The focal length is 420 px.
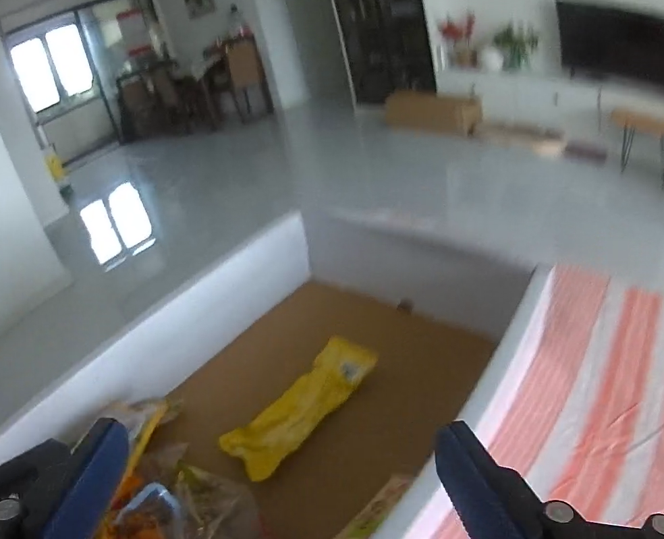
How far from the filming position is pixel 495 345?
0.388m

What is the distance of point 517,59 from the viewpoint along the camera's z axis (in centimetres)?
233.2

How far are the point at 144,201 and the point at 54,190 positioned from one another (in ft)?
3.052

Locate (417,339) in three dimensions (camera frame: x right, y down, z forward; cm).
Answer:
(8.8, 7.0, 41.4)

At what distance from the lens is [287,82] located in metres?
3.984

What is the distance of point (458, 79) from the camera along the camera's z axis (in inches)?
102.36

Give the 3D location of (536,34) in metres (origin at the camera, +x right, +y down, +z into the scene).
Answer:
(1.366, -1.532, 2.157)

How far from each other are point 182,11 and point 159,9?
1.649 ft

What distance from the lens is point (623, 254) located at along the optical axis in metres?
1.356

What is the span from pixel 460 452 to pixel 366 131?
3062mm

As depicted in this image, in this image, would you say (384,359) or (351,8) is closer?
(384,359)

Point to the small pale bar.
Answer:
(368, 527)

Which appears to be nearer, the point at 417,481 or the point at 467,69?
the point at 417,481

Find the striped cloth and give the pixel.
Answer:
(655, 469)

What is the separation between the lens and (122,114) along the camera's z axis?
428.9 centimetres

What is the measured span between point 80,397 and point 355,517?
0.253 metres

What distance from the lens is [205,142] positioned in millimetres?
3586

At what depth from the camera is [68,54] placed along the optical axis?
360.5cm

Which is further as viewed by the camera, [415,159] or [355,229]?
[415,159]
